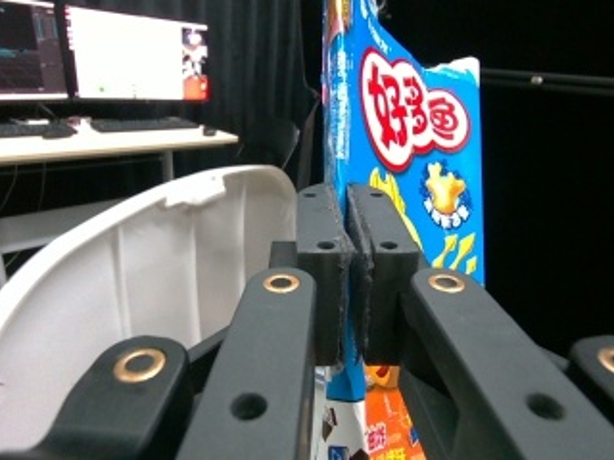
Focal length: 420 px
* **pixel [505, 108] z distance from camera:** 1069 mm
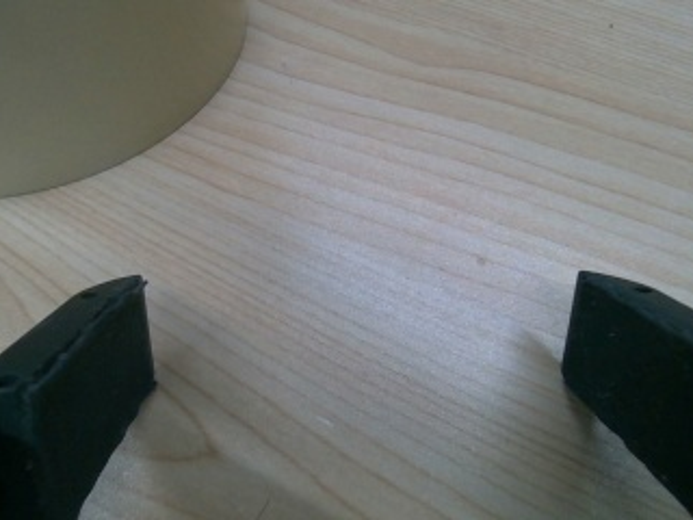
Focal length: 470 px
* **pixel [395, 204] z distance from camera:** 120 mm
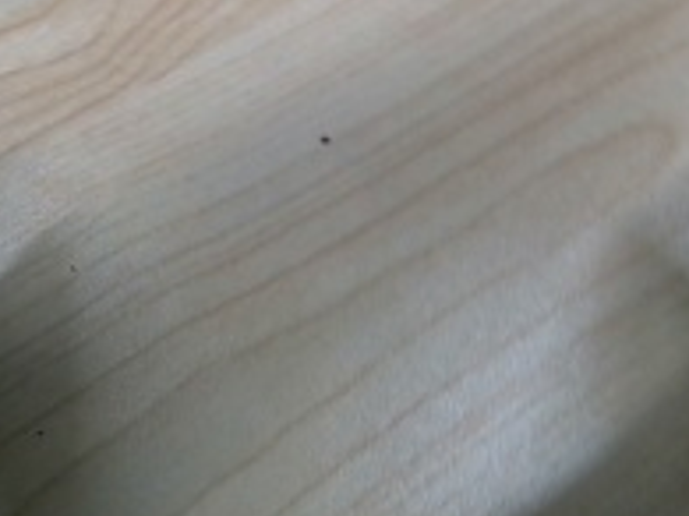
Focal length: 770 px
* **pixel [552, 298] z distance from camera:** 100 mm
